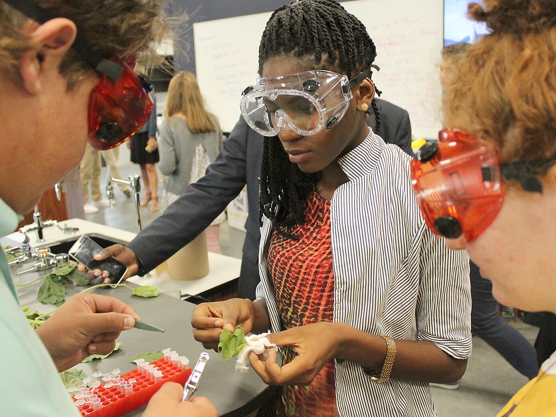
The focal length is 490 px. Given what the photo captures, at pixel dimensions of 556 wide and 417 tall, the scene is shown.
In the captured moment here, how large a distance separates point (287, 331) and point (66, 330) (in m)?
0.58

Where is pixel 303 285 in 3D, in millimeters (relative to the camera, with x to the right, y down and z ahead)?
(74, 221, 1397)

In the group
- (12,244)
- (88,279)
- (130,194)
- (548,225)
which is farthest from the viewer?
(130,194)

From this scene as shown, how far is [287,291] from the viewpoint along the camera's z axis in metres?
1.44

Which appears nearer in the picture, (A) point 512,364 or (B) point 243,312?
(B) point 243,312

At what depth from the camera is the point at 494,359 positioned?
12.1 ft

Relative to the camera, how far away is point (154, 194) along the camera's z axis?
8.53 m

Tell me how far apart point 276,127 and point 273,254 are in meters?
0.39

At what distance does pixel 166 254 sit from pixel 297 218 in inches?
37.6

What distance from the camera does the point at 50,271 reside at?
8.18 feet

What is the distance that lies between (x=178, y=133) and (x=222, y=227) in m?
2.63

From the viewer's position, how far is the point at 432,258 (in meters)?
1.27

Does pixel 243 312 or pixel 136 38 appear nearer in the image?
pixel 136 38

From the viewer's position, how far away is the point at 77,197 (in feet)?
17.3

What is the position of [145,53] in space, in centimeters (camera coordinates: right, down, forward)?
(-25, -29, 93)

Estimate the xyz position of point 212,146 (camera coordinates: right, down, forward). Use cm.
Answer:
(-69, -66, 523)

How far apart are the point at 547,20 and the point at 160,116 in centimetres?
818

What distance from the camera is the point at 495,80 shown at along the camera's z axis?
688mm

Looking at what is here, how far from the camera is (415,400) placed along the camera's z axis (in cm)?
139

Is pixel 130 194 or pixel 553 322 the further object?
pixel 130 194

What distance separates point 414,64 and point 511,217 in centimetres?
447

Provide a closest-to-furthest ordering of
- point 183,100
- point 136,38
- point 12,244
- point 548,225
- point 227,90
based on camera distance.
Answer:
point 548,225, point 136,38, point 12,244, point 183,100, point 227,90

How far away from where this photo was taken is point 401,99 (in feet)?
16.5
